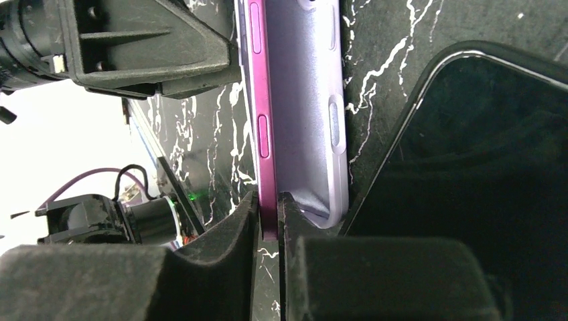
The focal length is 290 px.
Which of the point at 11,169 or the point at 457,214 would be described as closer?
the point at 457,214

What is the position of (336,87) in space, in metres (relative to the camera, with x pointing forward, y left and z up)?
(0.134, -0.024, 0.035)

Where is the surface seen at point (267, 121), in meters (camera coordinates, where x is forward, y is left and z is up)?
(0.119, 0.007, 0.017)

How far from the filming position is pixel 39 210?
317mm

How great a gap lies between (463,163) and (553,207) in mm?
23

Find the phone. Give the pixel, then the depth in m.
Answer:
[258,80], 0.116 m

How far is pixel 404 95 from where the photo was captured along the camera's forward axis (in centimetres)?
11.2

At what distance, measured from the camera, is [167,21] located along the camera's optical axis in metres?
0.155

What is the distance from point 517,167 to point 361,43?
7.5cm

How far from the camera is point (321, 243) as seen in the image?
0.034 m

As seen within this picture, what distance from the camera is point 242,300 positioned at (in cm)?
8.5

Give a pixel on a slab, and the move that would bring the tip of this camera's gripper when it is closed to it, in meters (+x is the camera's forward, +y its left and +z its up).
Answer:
(482, 134), offset (-0.066, -0.065, 0.026)

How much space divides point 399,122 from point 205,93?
0.198 metres

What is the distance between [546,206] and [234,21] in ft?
0.635

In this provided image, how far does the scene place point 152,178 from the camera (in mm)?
514

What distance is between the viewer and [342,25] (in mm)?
128

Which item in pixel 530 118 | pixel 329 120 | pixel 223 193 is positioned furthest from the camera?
pixel 223 193

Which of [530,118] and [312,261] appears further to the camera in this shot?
[530,118]

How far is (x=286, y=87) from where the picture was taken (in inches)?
5.77
